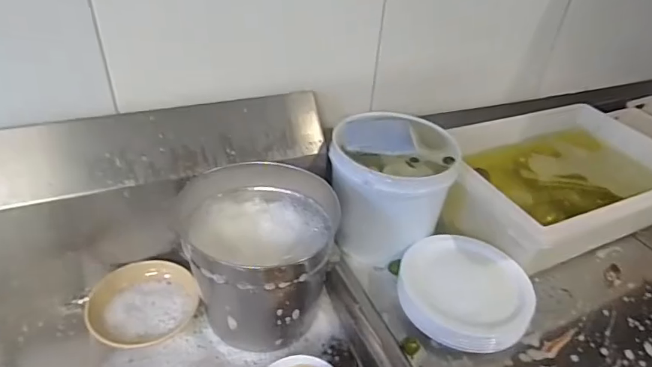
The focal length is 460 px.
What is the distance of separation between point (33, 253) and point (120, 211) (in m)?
0.120

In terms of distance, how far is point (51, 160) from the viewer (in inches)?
23.58

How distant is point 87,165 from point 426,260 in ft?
1.576

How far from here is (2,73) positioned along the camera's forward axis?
0.566 metres

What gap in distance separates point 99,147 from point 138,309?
0.753 ft

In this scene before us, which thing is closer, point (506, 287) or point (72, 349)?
point (506, 287)

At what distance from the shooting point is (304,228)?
0.647 metres

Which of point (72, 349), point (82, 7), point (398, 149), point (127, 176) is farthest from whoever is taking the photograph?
point (72, 349)

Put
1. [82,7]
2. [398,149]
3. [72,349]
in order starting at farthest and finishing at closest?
[72,349] → [398,149] → [82,7]

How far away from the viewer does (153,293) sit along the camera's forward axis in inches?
26.64

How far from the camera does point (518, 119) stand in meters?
0.924

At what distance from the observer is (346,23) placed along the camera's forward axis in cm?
70.2

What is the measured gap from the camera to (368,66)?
753mm

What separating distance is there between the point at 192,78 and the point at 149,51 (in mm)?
65

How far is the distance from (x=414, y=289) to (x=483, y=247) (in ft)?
0.476

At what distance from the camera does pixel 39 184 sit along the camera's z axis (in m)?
0.592

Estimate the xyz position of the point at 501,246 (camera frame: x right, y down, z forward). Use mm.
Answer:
(272, 98, 704)

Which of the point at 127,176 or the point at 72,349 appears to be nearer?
the point at 127,176

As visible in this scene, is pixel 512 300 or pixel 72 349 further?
pixel 72 349

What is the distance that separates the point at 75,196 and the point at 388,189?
407 millimetres

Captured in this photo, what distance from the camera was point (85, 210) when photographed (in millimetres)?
643

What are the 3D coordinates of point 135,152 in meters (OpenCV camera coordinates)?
(-0.252, -0.041, 0.626)

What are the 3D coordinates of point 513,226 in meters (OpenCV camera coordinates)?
(0.273, 0.062, 0.660)
